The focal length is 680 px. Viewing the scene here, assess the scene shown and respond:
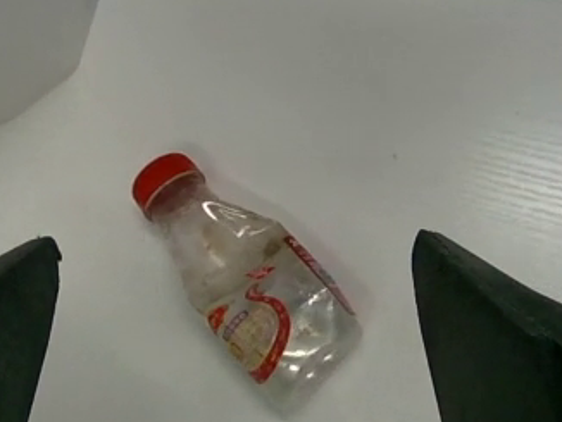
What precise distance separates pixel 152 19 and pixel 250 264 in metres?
0.187

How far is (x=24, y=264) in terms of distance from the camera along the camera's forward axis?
5.03 inches

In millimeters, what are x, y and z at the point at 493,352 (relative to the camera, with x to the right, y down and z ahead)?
(31, 20, 101)

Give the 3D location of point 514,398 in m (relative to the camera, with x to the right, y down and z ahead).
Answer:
(0.031, 0.025, 0.094)

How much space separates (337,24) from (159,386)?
233 millimetres

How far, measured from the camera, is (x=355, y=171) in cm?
38.0

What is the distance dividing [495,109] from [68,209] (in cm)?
26.2

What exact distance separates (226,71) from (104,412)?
0.213 metres

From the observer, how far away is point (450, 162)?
0.366m

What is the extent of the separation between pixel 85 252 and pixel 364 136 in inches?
7.22

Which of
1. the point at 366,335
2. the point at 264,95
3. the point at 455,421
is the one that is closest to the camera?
the point at 455,421

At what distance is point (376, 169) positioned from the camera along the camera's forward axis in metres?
0.377

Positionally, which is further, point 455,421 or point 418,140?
point 418,140

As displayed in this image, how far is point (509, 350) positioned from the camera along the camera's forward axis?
0.095m

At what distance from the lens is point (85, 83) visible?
0.442 meters

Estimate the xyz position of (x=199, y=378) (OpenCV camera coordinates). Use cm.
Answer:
(-4.6, 9.2, 38.3)

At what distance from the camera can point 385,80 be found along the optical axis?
384mm

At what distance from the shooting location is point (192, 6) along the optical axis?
42.9 centimetres

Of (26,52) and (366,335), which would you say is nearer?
(366,335)

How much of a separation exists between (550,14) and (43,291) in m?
0.322

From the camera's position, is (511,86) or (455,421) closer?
(455,421)

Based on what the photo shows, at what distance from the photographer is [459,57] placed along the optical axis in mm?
375

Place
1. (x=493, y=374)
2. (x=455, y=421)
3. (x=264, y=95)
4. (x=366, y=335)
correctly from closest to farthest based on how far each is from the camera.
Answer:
(x=493, y=374), (x=455, y=421), (x=366, y=335), (x=264, y=95)
